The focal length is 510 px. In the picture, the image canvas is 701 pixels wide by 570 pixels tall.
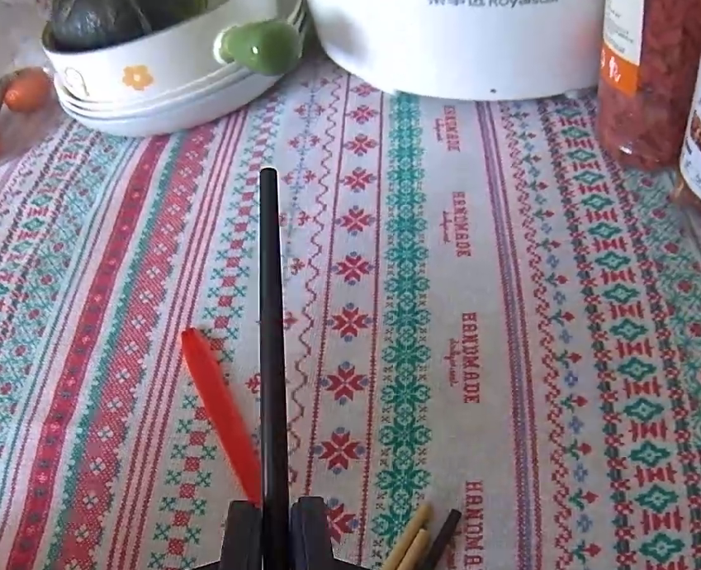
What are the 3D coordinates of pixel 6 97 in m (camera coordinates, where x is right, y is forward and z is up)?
(-0.265, 0.412, 0.157)

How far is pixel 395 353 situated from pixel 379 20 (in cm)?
17.9

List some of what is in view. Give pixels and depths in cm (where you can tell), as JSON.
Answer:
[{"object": "black chopstick", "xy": [271, 325]}, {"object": "red utensil", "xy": [223, 403], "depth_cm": 23.9}, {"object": "patterned tablecloth", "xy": [564, 374], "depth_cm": 22.7}, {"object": "dark squash", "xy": [143, 19], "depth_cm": 31.8}]

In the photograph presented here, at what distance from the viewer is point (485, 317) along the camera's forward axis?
0.249 meters

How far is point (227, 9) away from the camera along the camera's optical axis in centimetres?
31.3

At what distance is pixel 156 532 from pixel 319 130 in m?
0.234

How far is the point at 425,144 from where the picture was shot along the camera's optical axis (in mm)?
323

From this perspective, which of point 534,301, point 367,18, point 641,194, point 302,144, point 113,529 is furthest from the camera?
point 302,144

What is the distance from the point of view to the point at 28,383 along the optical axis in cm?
26.0

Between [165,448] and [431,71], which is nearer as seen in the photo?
[165,448]

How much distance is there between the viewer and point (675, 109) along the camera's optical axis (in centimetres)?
25.2

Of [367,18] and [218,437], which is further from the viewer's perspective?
[367,18]

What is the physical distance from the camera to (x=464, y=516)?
0.198 metres

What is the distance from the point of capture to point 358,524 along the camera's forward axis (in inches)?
7.93

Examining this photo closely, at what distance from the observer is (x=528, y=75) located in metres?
0.305

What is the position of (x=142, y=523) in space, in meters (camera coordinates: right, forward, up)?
(-0.078, 0.210, -0.090)

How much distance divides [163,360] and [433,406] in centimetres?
11.9

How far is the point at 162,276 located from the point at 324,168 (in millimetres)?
103
